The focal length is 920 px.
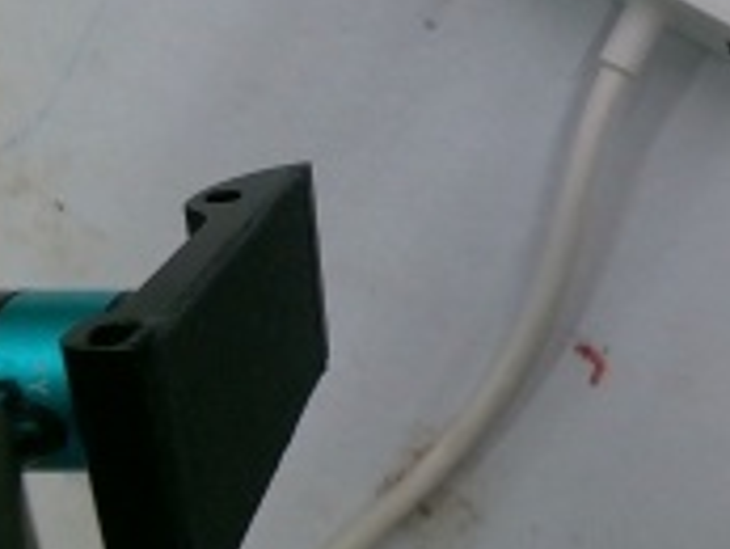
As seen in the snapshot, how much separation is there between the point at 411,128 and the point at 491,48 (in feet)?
0.09

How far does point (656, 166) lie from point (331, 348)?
9.3 cm

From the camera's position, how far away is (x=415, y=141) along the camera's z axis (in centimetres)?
23.0

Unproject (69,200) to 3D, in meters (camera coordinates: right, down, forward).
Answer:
(-0.073, -0.019, 0.251)

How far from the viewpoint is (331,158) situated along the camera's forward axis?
23.6 centimetres

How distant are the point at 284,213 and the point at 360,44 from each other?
0.455 feet

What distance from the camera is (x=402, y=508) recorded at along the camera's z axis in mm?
233

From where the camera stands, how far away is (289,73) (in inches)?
9.31

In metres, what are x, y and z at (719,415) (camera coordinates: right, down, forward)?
(0.087, 0.036, 0.218)

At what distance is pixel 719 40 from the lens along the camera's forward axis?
196 mm

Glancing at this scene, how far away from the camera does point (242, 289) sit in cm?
9.2

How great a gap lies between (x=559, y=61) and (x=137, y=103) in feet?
0.35

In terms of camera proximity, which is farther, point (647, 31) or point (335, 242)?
point (335, 242)

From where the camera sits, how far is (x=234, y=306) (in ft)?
0.30

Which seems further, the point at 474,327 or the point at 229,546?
the point at 474,327

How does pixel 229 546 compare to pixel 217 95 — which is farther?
pixel 217 95

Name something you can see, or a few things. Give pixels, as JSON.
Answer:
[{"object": "cord", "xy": [512, 382]}]

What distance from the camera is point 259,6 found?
0.24 metres
